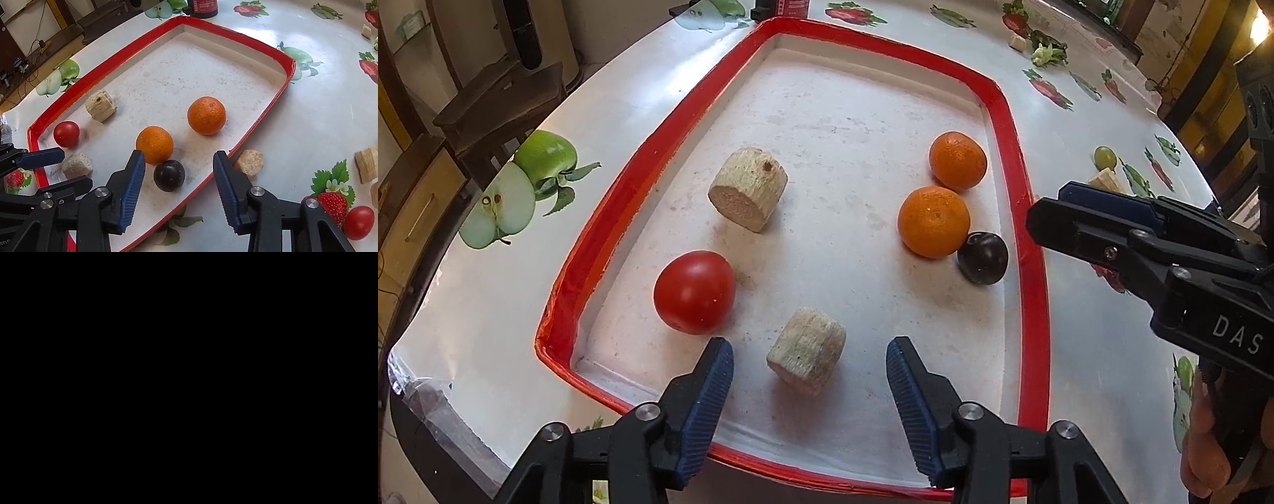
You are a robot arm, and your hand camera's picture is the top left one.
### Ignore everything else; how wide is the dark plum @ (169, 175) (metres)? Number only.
0.027

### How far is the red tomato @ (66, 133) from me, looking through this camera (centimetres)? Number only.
18.8

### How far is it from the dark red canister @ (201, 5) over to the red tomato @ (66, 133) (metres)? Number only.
0.303

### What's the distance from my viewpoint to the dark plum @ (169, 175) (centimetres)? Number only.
14.5

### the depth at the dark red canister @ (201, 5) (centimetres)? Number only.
31.7

